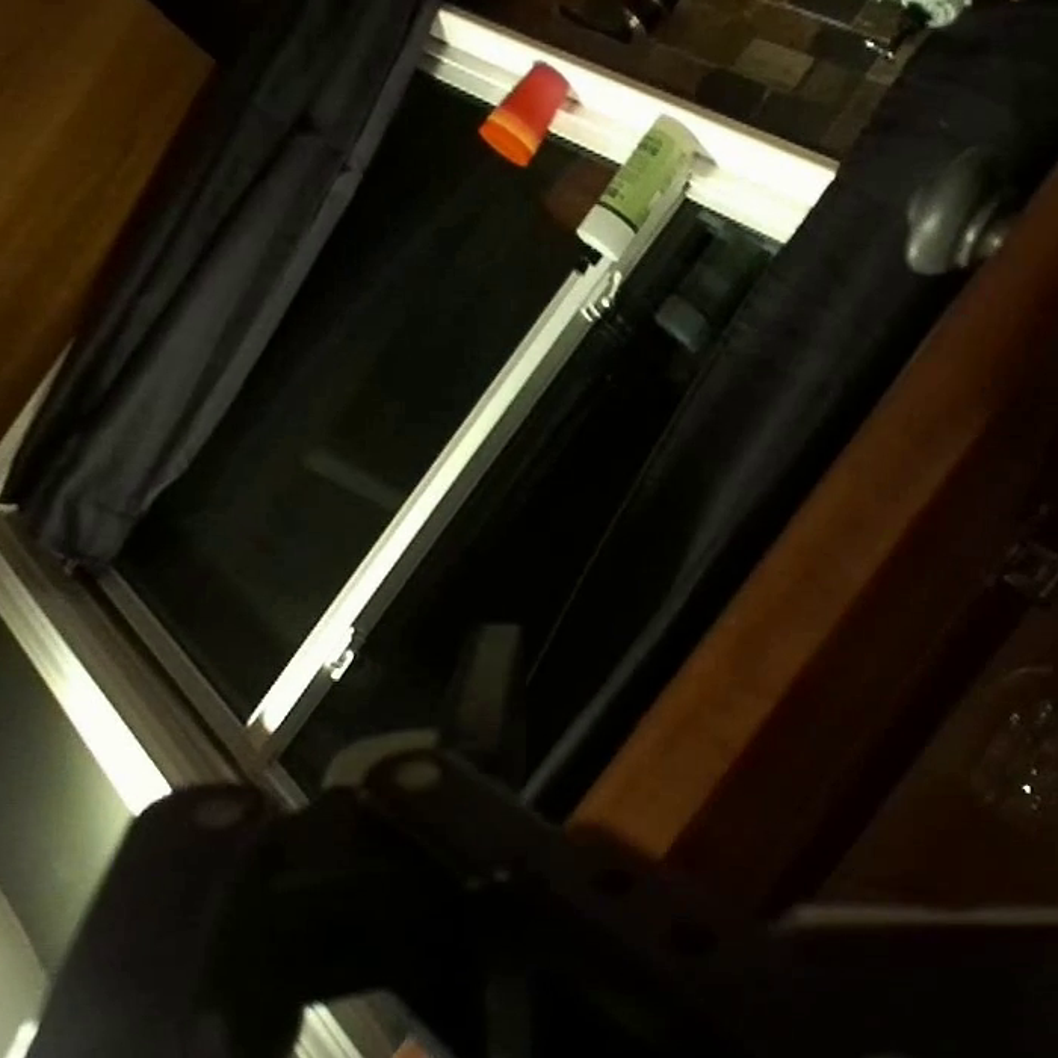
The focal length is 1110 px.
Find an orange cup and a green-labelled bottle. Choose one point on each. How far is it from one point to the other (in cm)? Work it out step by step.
Orange cup: at (523, 112), depth: about 147.5 cm
Green-labelled bottle: at (638, 186), depth: about 135.3 cm
Gap in the image plane: about 20.3 cm
Depth gap = 147.5 - 135.3 = 12.2 cm
Straight-line distance = sqrt(gap in the image plane^2 + depth gap^2) = sqrt(20.3^2 + 12.2^2) = 23.7 cm
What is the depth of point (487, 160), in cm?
166.6
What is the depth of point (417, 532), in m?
1.45
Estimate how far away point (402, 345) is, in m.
1.68
